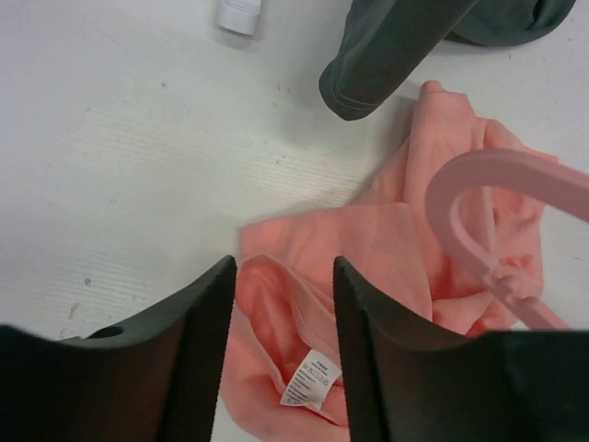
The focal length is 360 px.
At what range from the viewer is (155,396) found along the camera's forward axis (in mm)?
69

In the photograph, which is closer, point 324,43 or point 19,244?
point 19,244

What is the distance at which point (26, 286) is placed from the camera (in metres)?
0.249

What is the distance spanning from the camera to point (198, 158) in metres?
0.274

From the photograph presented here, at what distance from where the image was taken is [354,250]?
25.2 centimetres

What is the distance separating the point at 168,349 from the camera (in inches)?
2.93

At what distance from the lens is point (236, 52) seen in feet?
0.916

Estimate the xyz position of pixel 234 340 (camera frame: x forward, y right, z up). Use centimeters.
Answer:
(23.3, -4.3, -7.6)

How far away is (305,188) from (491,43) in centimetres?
21.8

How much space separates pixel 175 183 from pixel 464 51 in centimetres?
28.2

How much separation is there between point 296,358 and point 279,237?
8.9cm

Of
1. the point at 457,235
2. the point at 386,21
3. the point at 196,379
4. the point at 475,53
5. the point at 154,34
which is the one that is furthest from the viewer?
the point at 475,53

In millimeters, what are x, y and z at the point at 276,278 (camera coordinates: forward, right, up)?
(241, -16, -37)

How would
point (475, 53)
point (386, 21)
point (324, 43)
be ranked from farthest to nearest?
1. point (475, 53)
2. point (324, 43)
3. point (386, 21)

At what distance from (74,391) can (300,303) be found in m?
0.187

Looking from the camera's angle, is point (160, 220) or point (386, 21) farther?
point (160, 220)

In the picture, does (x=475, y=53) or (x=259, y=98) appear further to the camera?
(x=475, y=53)

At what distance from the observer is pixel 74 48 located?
0.253 metres

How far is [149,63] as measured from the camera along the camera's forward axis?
10.42 inches

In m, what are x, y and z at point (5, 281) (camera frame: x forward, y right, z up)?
(0.246, -0.204, -0.040)

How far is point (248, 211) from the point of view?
0.283 m

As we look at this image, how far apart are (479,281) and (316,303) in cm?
11.4

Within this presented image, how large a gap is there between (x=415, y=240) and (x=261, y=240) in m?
0.112
